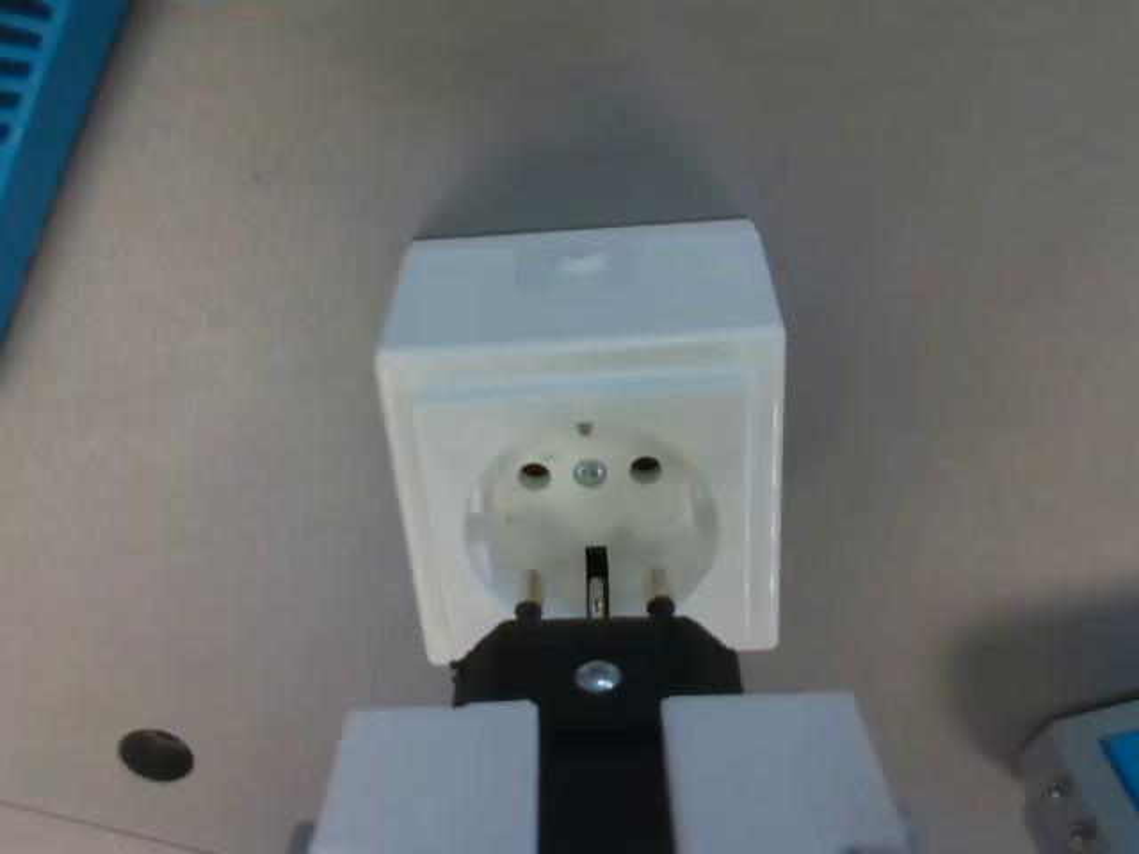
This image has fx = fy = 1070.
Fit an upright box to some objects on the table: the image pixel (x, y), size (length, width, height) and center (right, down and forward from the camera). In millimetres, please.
1. white power socket: [547, 399], [60, 58, 50], [3, 0, 189] mm

